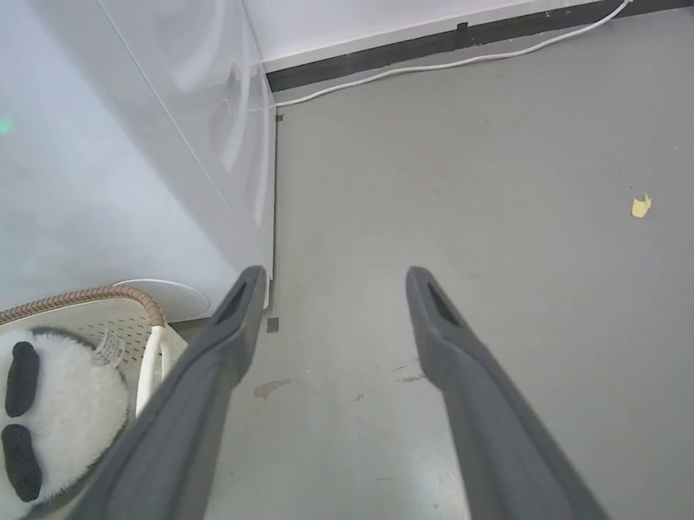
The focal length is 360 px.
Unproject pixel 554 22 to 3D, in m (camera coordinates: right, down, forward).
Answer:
(0.406, -0.468, 0.728)

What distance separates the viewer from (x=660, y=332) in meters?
0.406

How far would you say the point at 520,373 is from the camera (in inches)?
15.87

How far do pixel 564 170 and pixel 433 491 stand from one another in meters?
0.489

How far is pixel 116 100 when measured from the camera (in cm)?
22.8

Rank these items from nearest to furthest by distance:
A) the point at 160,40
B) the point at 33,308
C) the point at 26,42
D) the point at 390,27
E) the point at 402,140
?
the point at 26,42, the point at 160,40, the point at 33,308, the point at 402,140, the point at 390,27

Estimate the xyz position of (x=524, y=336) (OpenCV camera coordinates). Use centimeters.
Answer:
(21.2, 9.2, 42.7)

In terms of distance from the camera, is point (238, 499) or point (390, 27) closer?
point (238, 499)

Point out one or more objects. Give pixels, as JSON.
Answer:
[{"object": "toy", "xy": [61, 404]}]

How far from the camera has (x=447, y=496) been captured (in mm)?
339

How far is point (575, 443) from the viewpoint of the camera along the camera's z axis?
0.352 m

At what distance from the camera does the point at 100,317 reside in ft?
1.193

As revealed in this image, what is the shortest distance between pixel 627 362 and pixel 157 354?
0.492 m

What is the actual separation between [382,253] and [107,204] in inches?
13.61

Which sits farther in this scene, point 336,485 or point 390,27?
point 390,27

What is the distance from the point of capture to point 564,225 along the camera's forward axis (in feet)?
1.656

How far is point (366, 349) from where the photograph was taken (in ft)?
1.455

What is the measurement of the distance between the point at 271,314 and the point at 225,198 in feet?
0.586
